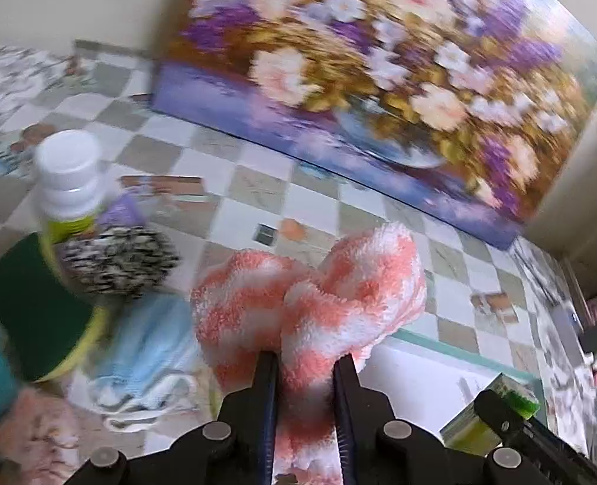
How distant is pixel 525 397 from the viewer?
0.607 ft

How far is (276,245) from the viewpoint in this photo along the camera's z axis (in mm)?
365

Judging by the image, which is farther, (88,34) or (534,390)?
(88,34)

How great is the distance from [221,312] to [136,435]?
176 millimetres

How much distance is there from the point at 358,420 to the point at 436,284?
37.5cm

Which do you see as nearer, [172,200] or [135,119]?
[172,200]

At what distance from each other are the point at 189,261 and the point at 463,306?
0.33 meters

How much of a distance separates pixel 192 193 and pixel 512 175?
445mm

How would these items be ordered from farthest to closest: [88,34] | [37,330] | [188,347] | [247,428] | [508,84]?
1. [88,34]
2. [508,84]
3. [188,347]
4. [37,330]
5. [247,428]

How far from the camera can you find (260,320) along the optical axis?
107 millimetres

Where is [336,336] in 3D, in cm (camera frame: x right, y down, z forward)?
(1.1, 2.6, 9.8)

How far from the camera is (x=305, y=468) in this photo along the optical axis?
0.10 metres

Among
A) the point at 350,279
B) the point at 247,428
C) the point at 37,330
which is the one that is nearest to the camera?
the point at 247,428

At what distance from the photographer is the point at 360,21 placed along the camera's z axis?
1.223 feet

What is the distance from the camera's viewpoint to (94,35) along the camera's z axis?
1.451 ft

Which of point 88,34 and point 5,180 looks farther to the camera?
point 88,34

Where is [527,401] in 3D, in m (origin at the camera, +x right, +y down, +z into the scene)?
(0.148, 0.100, 0.182)

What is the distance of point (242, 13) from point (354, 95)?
0.569 ft

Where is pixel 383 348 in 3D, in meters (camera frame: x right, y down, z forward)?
(0.081, 0.100, 0.330)

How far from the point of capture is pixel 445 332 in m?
0.38

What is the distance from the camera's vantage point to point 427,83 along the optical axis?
410mm

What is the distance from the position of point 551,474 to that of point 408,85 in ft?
1.41

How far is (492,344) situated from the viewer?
0.40 m
